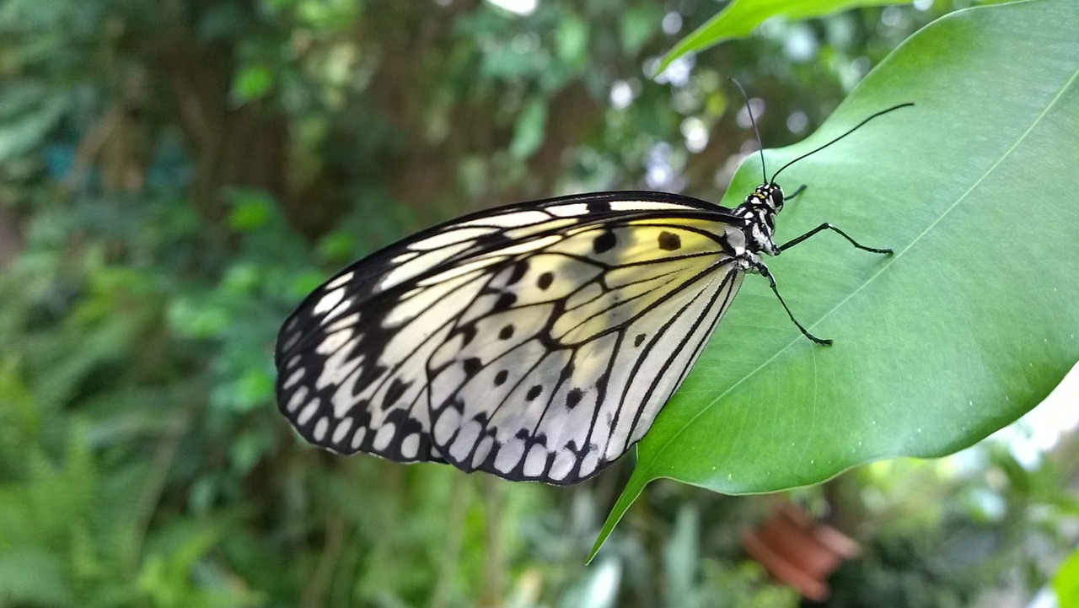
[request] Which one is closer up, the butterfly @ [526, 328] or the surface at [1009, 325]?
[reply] The surface at [1009, 325]
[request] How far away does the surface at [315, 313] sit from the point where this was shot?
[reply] 4.9 inches
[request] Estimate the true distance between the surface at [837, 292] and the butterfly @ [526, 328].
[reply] 1.7 inches
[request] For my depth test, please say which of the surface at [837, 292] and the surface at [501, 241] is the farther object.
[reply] The surface at [501, 241]
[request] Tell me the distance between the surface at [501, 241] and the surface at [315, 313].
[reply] 1.2 inches
